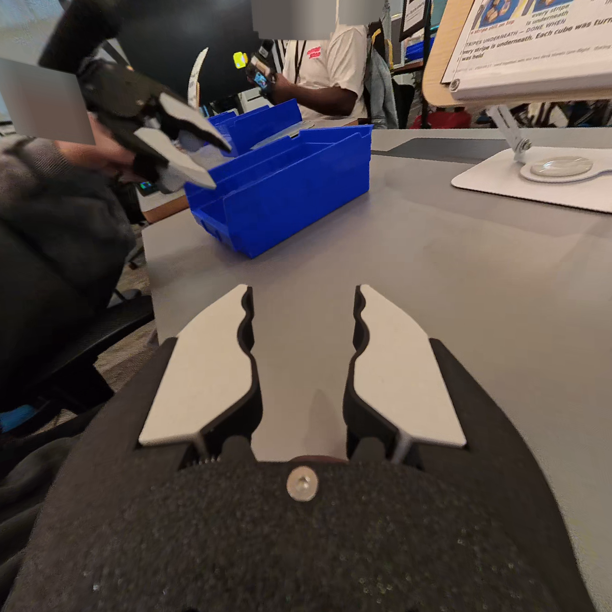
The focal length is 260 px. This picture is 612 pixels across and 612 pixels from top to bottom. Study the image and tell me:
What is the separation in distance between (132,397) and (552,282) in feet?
1.046

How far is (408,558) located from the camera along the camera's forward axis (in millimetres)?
41

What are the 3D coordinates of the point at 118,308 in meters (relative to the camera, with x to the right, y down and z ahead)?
(-0.306, 0.003, 0.420)

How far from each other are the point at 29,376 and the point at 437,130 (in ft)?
3.065

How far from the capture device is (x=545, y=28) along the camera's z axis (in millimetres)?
253

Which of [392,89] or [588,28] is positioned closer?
[588,28]

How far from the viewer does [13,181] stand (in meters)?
0.296

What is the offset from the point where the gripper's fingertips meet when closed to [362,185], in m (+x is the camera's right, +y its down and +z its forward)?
(0.104, -0.210, 0.325)

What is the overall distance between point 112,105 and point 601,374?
0.480m

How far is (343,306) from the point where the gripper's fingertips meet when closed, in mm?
142

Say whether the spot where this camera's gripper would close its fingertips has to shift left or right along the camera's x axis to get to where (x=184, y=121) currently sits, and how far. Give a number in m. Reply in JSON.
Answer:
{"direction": "left", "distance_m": 0.152}

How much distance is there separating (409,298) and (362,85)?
4.243ft

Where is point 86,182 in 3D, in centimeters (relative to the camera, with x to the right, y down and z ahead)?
(-28.6, -16.0, 33.4)

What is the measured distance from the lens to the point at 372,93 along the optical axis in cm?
117.7

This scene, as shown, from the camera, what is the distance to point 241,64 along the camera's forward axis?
123.64 inches

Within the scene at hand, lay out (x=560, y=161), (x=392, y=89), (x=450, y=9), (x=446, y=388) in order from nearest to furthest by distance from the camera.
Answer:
(x=446, y=388), (x=450, y=9), (x=560, y=161), (x=392, y=89)

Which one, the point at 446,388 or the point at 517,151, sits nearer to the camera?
the point at 446,388

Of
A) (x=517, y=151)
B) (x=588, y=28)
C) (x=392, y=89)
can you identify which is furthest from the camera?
(x=392, y=89)

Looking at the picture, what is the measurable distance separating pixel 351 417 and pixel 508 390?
0.543 feet

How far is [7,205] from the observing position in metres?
0.299

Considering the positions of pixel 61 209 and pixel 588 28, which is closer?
pixel 588 28

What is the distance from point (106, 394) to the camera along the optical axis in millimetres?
453

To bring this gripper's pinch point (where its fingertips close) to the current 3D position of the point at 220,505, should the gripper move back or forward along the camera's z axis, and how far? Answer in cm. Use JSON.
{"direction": "back", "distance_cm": 9.7}

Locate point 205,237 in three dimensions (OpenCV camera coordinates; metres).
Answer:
(-0.206, -0.140, 0.525)

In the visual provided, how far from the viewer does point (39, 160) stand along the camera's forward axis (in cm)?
29.8

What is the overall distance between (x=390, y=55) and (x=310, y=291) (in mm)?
1395

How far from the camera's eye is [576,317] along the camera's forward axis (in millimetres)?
203
